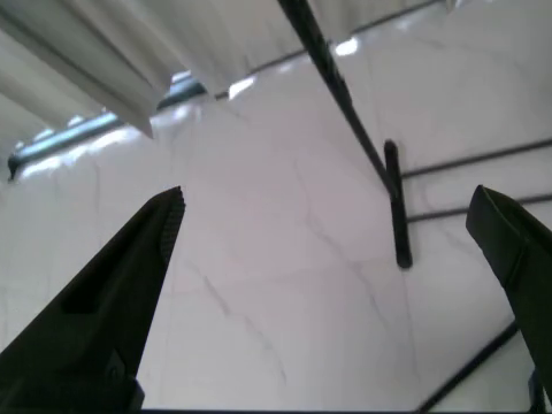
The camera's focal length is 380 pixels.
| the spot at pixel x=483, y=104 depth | 1088 mm |
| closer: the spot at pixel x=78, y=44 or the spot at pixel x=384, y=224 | the spot at pixel x=384, y=224 |
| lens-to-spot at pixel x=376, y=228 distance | 1091 mm |
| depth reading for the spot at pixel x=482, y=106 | 1085 mm |
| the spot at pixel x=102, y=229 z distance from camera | 1691 mm |
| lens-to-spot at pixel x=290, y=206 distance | 1268 mm |
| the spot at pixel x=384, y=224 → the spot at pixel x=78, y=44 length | 1266 mm |
